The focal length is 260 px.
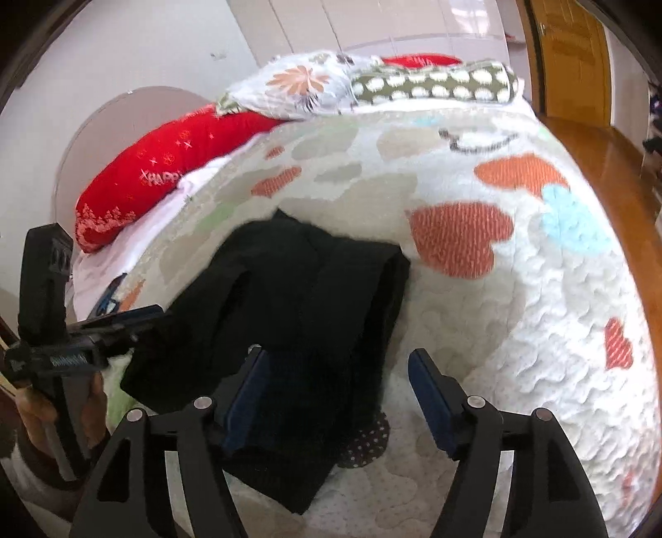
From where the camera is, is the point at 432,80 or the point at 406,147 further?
the point at 432,80

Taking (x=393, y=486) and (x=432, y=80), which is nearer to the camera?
(x=393, y=486)

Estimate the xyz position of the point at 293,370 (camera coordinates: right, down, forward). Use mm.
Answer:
(-25, 49, 140)

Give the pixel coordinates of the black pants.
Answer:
(298, 315)

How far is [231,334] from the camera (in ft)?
0.52

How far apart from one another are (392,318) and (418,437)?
0.08 meters

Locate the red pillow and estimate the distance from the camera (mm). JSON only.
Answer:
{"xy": [166, 178], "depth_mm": 645}

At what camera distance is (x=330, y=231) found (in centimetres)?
24.8

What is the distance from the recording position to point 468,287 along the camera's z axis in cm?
16.2

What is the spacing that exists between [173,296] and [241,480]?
24.9cm

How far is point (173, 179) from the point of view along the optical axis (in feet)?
2.18

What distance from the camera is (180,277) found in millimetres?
303

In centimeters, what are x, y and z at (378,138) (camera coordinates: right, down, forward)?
(6.6, -23.7, 36.1)

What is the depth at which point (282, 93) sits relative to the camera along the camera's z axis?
549mm

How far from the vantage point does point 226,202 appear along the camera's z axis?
0.41 metres

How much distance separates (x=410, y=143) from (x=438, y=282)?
254 mm

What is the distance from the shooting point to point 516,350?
124mm

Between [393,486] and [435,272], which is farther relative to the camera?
[435,272]

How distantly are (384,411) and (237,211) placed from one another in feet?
1.14
